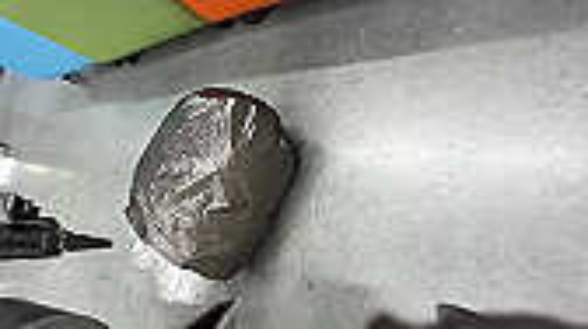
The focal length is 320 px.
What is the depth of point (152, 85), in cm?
109.9
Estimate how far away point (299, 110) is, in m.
0.687
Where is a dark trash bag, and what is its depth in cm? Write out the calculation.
Location: (215, 169)
Endpoints: (172, 257), (251, 98)
Size in the image = √((251 - 172)² + (257 - 98)²) = 178 px
Real size ≈ 30.0 cm
Depth = focal length · real size / size in the image = 320 · 30.0 / 178 = 53.9 cm
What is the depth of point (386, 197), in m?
0.534
